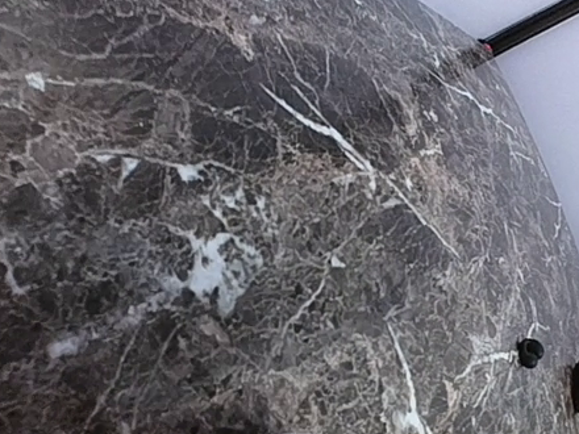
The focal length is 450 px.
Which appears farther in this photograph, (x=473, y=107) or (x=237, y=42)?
(x=473, y=107)

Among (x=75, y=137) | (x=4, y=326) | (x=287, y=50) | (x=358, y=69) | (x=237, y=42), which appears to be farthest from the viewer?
(x=358, y=69)

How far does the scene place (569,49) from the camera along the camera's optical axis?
26.75 inches

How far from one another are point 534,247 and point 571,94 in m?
0.440

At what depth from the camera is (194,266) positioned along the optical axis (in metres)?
0.141

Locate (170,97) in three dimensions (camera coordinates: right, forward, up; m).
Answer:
(-0.044, 0.160, 0.044)

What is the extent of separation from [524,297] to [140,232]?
338 millimetres

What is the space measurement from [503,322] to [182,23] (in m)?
0.286

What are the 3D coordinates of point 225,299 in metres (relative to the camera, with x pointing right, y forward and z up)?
(-0.021, 0.145, -0.027)

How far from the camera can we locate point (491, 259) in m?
0.325

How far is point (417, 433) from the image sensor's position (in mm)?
186

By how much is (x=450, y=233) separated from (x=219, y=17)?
195mm

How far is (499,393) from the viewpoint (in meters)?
0.257

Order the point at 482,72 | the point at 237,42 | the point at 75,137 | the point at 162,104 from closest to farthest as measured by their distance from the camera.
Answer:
the point at 75,137 < the point at 162,104 < the point at 237,42 < the point at 482,72

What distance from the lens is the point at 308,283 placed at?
0.175 metres

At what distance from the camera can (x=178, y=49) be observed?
6.78 inches

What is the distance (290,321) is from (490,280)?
0.207m

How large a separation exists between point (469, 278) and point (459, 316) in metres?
0.039

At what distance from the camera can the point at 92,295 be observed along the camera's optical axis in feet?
0.376

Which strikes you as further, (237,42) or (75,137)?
(237,42)

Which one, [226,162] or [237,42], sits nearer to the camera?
[226,162]

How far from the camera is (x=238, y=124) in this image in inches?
7.14

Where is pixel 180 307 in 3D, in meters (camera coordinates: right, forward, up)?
(-0.033, 0.133, -0.027)
